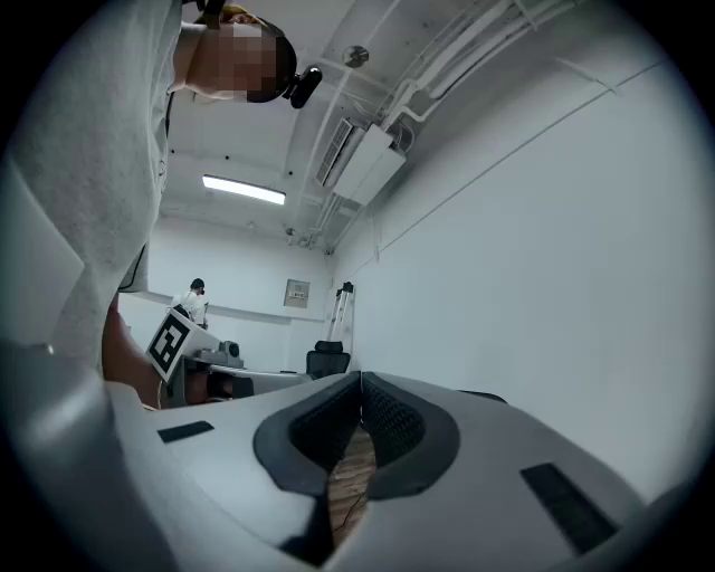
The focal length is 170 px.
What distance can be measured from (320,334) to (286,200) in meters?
2.57

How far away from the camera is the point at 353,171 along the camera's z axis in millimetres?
1737

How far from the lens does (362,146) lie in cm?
145.1

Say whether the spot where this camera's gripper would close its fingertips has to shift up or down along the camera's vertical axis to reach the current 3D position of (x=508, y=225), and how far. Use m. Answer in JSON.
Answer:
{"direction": "up", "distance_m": 0.420}

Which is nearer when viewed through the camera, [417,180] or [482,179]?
[482,179]

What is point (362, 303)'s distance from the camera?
7.449 feet

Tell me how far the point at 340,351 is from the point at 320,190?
2387 mm

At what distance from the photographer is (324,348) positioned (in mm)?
2025

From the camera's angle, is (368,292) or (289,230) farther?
(289,230)

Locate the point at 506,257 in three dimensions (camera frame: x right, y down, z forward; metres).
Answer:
(0.852, -0.168, 0.796)

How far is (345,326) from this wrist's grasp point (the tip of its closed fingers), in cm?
259.0

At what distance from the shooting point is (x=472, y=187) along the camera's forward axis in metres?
1.03

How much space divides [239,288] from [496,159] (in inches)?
155.26

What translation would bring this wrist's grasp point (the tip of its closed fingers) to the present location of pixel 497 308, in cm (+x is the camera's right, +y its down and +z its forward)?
(80.0, 7.7, 70.7)

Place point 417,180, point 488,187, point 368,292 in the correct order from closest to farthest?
point 488,187 < point 417,180 < point 368,292

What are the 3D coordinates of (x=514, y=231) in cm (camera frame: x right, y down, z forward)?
(89.6, -31.7, 75.5)

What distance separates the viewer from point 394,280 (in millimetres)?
1734

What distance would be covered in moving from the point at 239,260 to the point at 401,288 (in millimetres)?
3148

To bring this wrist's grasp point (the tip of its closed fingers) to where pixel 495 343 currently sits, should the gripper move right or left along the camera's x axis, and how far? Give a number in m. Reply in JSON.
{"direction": "right", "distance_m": 0.779}

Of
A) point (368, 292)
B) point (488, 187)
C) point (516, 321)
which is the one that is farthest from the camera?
point (368, 292)

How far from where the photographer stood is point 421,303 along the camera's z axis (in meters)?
1.37

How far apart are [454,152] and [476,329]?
151.7 cm

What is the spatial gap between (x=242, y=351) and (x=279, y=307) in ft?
3.52

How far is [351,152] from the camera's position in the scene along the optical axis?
61.17 inches

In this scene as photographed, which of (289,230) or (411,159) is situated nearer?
(411,159)

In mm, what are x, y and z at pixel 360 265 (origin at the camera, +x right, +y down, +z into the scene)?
(3, -313, 2501)

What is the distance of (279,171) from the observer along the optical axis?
215.9 cm
